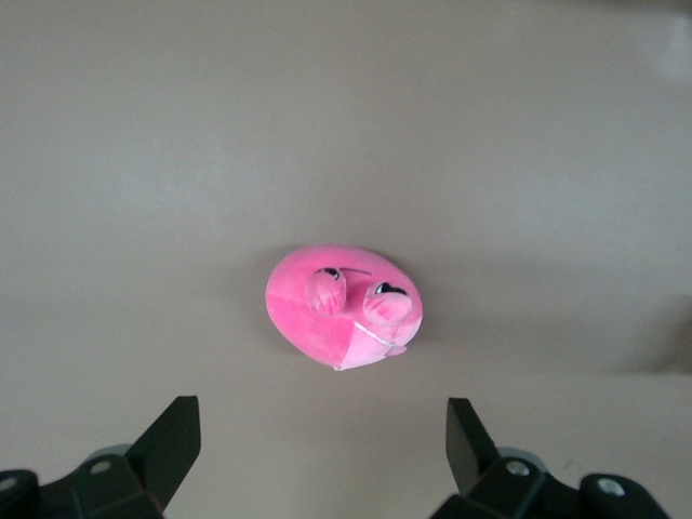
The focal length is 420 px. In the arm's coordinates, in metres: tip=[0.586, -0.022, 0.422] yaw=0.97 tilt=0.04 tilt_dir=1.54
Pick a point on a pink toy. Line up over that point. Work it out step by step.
Pink toy: pixel (341, 308)
Where the gripper would land: (330, 310)
Offset right in the image: about 0.011 m
Offset up in the image: about 0.000 m
Image right, in the arm's axes = (cos(yaw), sin(yaw)) = (cos(0.97), sin(0.97)) = (0.565, 0.825)
Image up, in the arm's axes = (-sin(yaw), cos(yaw)) = (-0.825, 0.565)
Move = offset right * image right + offset up * image up = 0.011 * (0.565, 0.825) + 0.000 * (-0.825, 0.565) = (0.006, 0.009) m
Target = tip + move = (0.586, -0.022) + (0.006, 0.009) = (0.592, -0.013) m
Distance to move = sqrt(0.006^2 + 0.009^2) = 0.011 m
Already lined up (within 0.02 m)? 0.011 < 0.02, so yes
